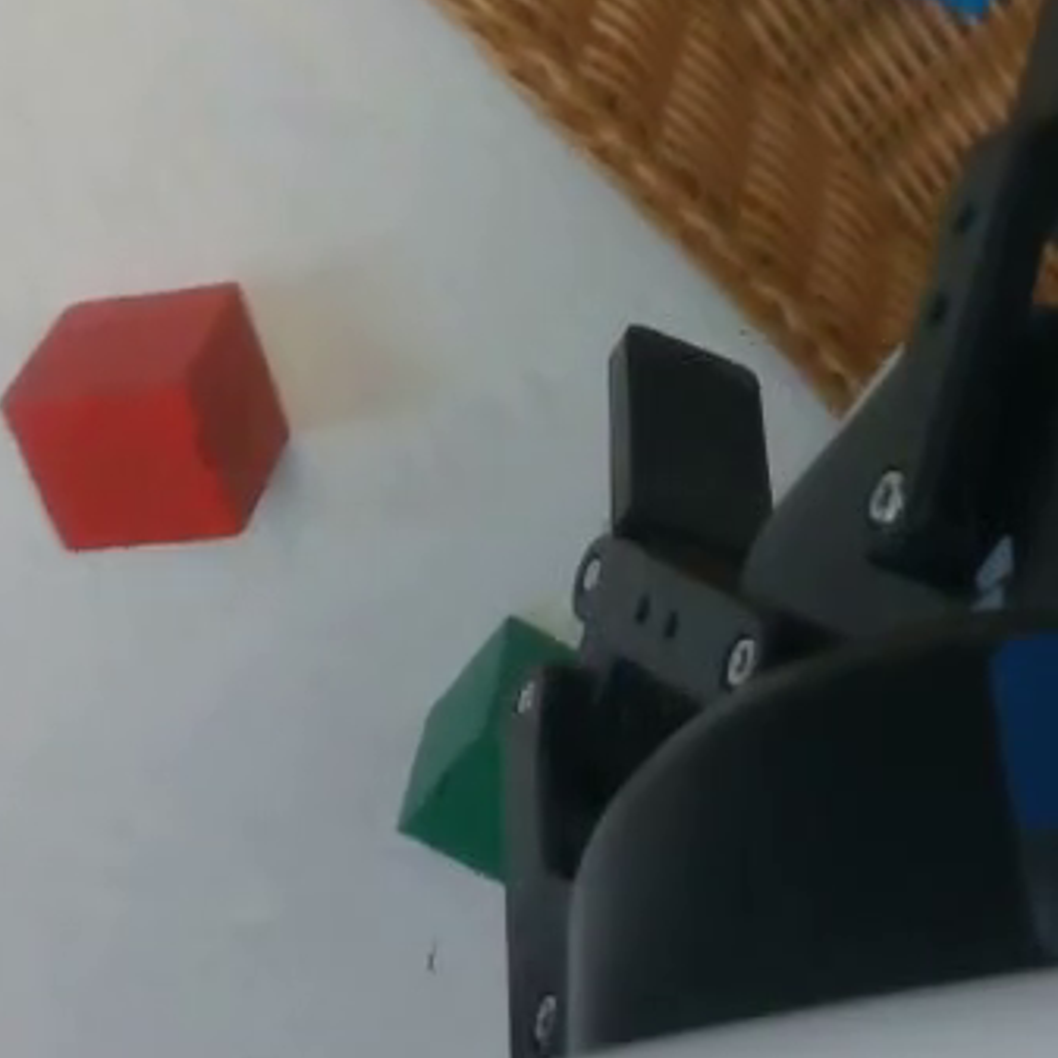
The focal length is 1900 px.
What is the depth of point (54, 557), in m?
0.563
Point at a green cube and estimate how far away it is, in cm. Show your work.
Position in the image: (453, 808)
Endpoints: (447, 856), (519, 622)
Apparent size = √((519 - 447)² + (856 - 622)²) = 245 px
Real size ≈ 6.8 cm
Depth = focal length × real size / apparent size = 1900 × 6.8 / 245 = 52.7 cm
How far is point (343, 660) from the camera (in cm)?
57.4
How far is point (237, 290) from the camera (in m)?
0.504
